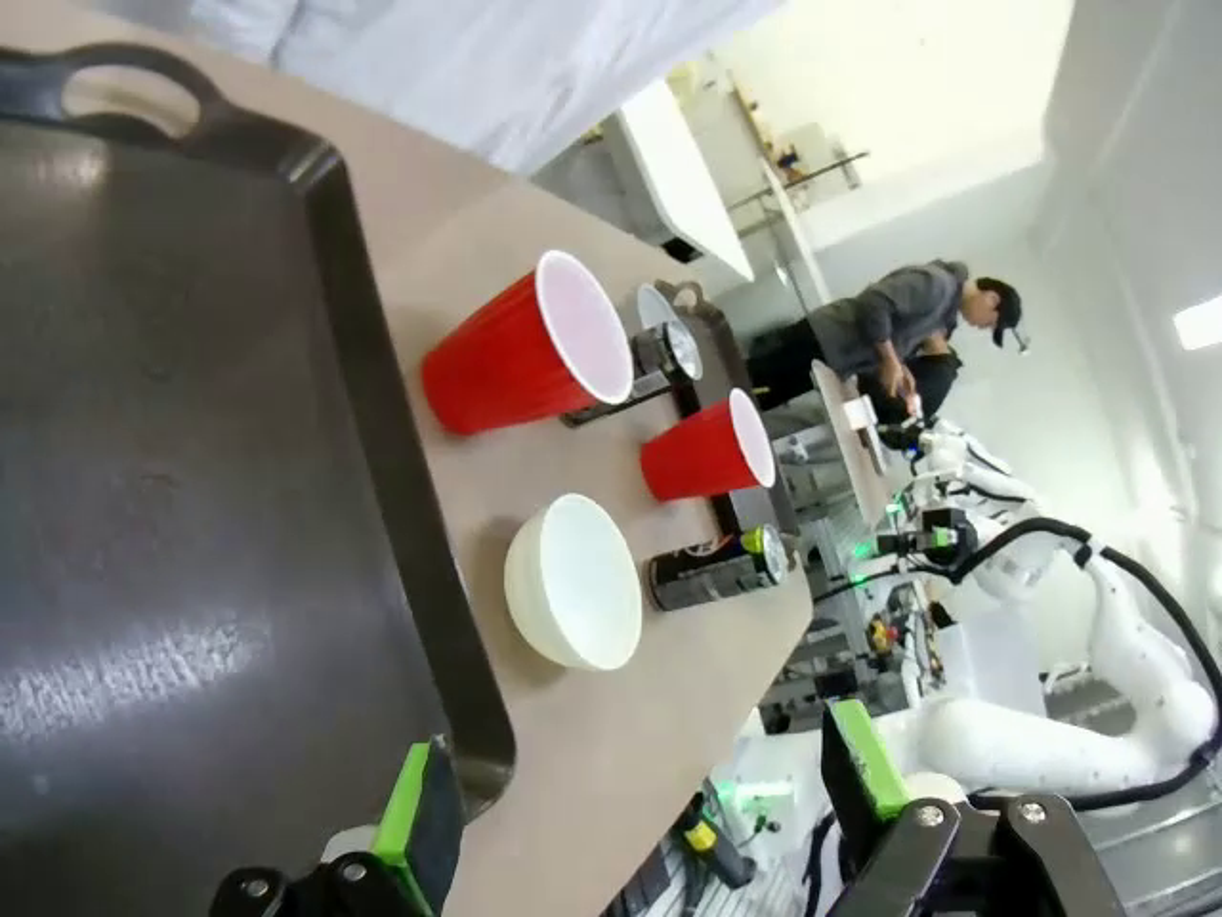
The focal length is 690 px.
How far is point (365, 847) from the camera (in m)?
0.089
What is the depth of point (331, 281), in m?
0.366
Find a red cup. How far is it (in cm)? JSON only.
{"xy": [545, 352], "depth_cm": 36.6}
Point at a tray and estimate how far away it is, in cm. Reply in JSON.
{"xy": [239, 629], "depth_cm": 26.4}
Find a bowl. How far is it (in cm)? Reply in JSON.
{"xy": [569, 572], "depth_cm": 43.7}
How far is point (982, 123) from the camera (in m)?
3.059
